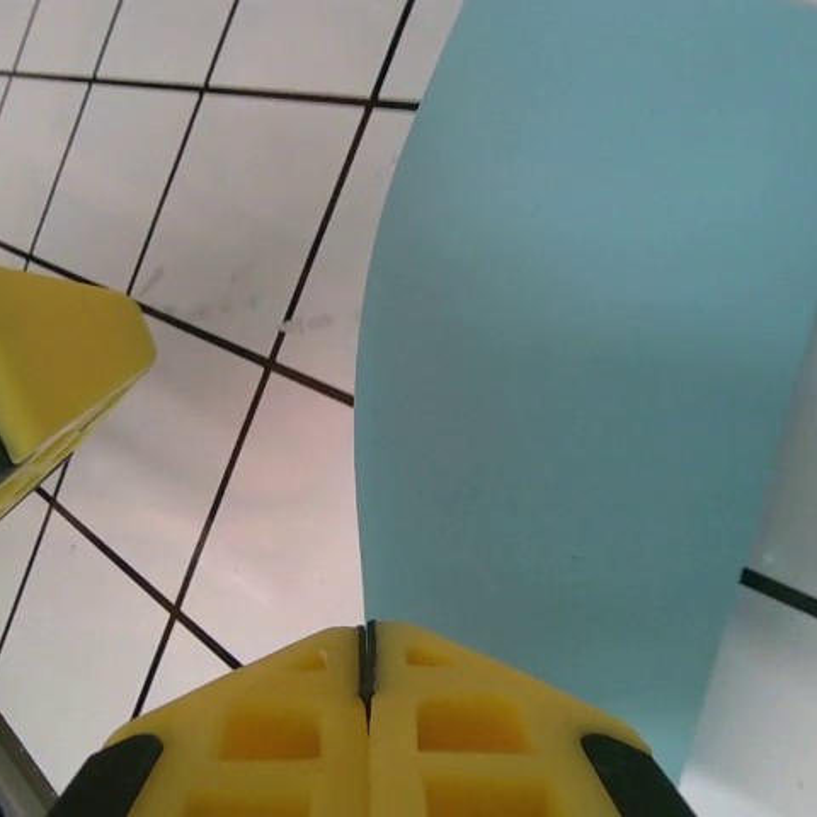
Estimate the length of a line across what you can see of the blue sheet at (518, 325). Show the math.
True size ≈ 12.6 cm
Opposite edges: (367, 283), (788, 401)
Size in the image = √((788 − 367)² + (401 − 283)²) = 437 px
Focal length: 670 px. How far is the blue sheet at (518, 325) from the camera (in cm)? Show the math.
Distance from the camera = focal length × true size ÷ size in the image = 670 × 12.6 ÷ 437 = 19.3 cm
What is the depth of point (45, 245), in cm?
35.7
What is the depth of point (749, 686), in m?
0.147
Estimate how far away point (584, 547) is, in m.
0.170
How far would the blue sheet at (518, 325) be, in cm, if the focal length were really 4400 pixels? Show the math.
Distance from the camera = focal length × true size ÷ size in the image = 4400 × 12.6 ÷ 437 = 126.9 cm
